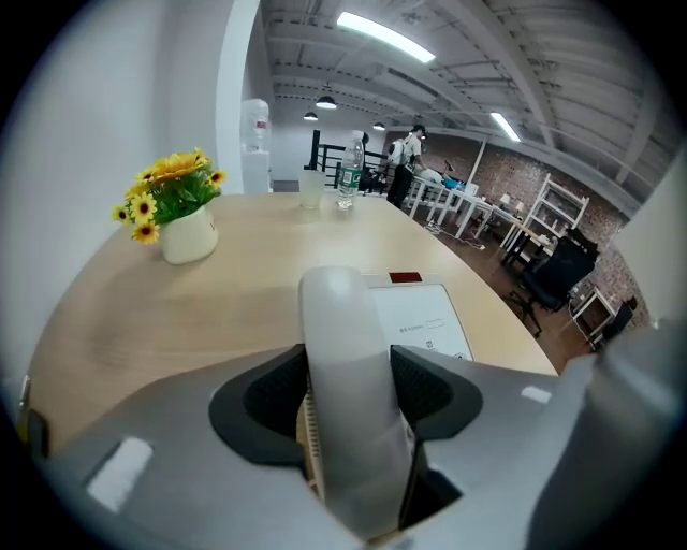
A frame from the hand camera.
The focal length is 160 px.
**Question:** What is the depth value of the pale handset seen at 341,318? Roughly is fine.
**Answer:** The depth is 10 cm.

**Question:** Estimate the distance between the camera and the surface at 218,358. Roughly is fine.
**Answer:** Roughly 13 cm from the viewpoint.

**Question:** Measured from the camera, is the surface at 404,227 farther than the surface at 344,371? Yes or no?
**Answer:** Yes.

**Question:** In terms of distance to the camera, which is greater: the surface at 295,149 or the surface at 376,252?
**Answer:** Looks like the surface at 295,149.

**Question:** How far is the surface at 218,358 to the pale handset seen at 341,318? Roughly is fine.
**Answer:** Around 15 cm, point to point.

